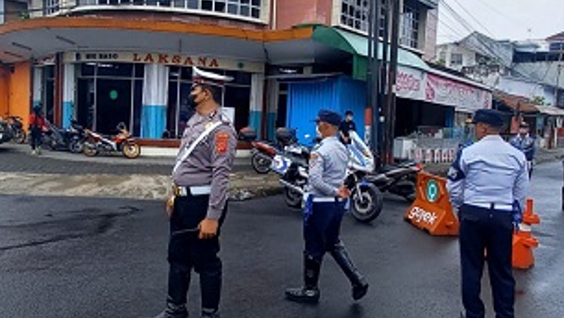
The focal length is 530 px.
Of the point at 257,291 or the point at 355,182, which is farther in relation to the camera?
the point at 355,182

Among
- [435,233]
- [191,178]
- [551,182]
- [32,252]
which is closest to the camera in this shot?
[191,178]

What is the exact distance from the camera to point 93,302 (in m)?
4.41

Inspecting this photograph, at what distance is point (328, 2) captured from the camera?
16.9 m

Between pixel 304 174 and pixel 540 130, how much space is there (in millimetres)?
38882

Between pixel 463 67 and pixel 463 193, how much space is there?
36065 millimetres

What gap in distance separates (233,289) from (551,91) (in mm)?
49182

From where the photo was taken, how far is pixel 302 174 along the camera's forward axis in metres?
8.87

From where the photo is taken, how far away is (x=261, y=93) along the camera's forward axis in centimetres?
1773

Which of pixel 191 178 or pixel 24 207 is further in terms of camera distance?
pixel 24 207

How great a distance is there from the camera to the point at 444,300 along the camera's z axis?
15.8 ft

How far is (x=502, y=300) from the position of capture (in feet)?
13.3

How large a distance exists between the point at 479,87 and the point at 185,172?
1864 centimetres

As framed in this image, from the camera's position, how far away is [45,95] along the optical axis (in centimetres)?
1922

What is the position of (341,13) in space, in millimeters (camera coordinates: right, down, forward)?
(1966, -4861, 17484)

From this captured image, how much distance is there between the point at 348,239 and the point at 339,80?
9.70 metres

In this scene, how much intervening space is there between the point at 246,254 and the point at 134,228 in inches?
78.6

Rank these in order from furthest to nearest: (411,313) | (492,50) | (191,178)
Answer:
(492,50) → (411,313) → (191,178)

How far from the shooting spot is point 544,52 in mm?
52106

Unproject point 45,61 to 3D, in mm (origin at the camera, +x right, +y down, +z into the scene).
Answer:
(-8508, -3501, 18813)

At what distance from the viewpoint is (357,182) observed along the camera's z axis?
852cm

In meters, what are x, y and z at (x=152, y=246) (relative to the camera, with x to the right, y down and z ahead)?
(-1.53, 1.03, 6.28)
